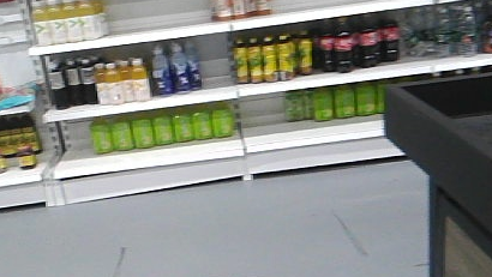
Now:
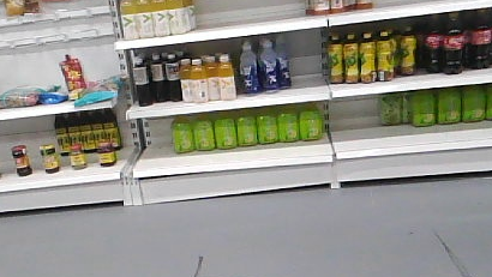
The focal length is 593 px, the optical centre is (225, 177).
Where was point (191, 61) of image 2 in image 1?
[105, 65]
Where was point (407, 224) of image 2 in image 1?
[309, 207]
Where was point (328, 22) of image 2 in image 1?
[231, 27]
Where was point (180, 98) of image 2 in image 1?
[96, 101]
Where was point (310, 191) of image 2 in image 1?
[224, 183]
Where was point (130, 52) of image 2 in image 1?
[44, 57]
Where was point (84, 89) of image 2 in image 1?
[0, 95]
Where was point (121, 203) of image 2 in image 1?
[44, 204]
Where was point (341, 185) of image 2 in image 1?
[253, 177]
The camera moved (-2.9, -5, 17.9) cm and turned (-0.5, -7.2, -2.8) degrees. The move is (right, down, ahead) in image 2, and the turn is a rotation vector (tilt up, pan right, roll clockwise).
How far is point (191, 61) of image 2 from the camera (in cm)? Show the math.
Match in image 1: (105, 65)
Lens distortion: small
Corrected for the turn = (105, 65) rotated by (0.5, 7.2, 2.8) degrees = (186, 58)
Parallax in x = 186 - 191 = -5 px, too small to triangulate
Depth ≈ 264.1 cm
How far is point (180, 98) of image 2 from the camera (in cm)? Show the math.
Match in image 1: (96, 101)
Lens distortion: small
Corrected for the turn = (96, 101) rotated by (0.5, 7.2, 2.8) degrees = (176, 93)
Parallax in y = 93 - 98 = -5 px, too small to triangulate
Depth ≈ 271.6 cm
